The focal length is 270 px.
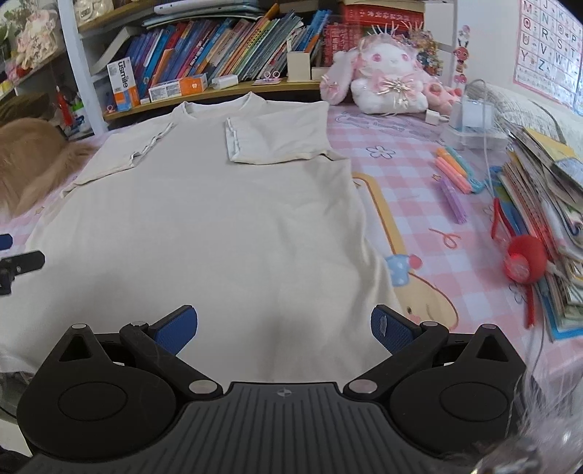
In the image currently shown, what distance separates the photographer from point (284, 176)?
0.334 meters

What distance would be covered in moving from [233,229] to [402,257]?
16.6 cm

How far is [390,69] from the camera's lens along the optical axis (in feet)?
1.376

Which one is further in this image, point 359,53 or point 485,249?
point 359,53

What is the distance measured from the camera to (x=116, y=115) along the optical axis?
585mm

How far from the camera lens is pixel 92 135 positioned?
0.657 meters

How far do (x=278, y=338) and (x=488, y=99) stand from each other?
524mm

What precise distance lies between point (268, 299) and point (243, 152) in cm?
24.1

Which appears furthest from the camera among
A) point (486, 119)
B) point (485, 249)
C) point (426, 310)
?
point (486, 119)

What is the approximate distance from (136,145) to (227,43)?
34.5cm

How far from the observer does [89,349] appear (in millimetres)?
62

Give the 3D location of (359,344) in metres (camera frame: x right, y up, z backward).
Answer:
(0.054, -0.070, -0.174)

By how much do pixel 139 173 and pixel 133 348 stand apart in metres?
0.392

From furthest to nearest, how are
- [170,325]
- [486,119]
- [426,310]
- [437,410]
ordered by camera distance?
[486,119] → [426,310] → [170,325] → [437,410]

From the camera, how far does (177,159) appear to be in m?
0.398

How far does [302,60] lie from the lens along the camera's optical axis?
1.690 ft

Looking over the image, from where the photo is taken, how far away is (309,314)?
0.197 metres

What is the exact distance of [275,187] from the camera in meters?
0.317

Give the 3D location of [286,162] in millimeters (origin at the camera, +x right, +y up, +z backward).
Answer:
(7, 110, -359)

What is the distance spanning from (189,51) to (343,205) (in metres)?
0.594

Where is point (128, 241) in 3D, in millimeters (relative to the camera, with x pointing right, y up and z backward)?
(-174, 2, -275)

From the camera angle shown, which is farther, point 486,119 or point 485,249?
point 486,119

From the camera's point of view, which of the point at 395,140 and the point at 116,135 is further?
the point at 116,135
